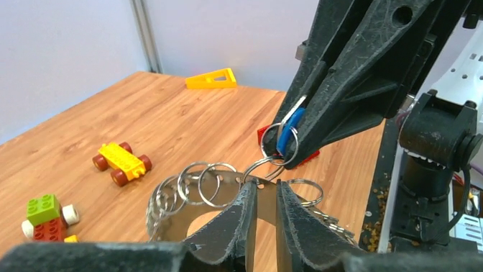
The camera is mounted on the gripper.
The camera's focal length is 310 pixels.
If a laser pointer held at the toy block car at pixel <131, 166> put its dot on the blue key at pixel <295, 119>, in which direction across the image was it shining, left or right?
right
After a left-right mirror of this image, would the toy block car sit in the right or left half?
right
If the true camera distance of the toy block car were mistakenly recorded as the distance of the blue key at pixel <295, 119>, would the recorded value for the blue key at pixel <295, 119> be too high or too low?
too high
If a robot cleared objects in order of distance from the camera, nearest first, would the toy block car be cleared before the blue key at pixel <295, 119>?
no
